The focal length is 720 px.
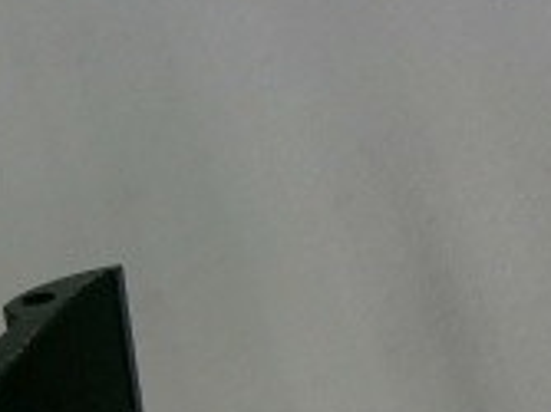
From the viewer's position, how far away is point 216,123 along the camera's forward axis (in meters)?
0.258

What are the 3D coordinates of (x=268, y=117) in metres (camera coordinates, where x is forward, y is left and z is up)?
(0.255, 0.001, 0.031)

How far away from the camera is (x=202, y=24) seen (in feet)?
0.869

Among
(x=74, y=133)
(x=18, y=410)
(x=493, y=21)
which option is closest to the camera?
(x=18, y=410)

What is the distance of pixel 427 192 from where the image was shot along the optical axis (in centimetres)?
24.1

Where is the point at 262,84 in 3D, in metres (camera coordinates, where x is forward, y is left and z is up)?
(0.257, 0.003, 0.042)

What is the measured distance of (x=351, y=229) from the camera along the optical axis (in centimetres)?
24.3

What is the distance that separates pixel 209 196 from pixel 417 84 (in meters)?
0.081

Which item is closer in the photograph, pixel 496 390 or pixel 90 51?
pixel 496 390

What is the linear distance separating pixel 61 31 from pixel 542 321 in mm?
197

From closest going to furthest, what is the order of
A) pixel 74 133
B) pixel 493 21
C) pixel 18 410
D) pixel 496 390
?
pixel 18 410
pixel 496 390
pixel 493 21
pixel 74 133

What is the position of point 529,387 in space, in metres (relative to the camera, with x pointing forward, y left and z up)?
(0.224, -0.084, -0.060)

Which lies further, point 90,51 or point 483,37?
point 90,51

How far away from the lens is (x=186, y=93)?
0.261m

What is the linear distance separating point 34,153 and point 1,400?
20.7cm

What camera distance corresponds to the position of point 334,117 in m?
0.251

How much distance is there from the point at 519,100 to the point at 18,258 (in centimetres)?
18.1

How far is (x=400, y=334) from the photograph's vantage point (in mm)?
234

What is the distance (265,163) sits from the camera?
252mm

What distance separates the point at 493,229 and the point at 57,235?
5.86 inches

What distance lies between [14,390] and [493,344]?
0.606 feet

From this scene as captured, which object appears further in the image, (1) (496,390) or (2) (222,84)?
(2) (222,84)

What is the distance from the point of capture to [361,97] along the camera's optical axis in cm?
25.0
